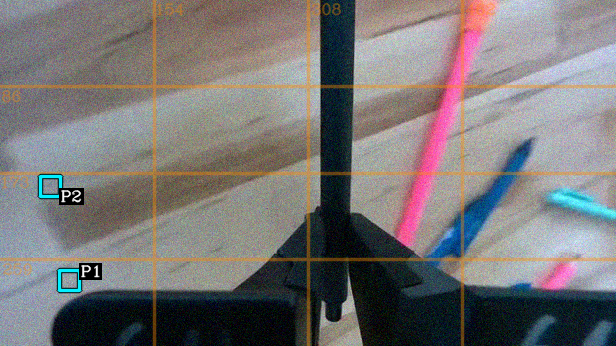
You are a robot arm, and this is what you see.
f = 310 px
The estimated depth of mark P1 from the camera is 120 mm.
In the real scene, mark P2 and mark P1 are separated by 37 mm, point to point.
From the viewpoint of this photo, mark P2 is 113 mm away.
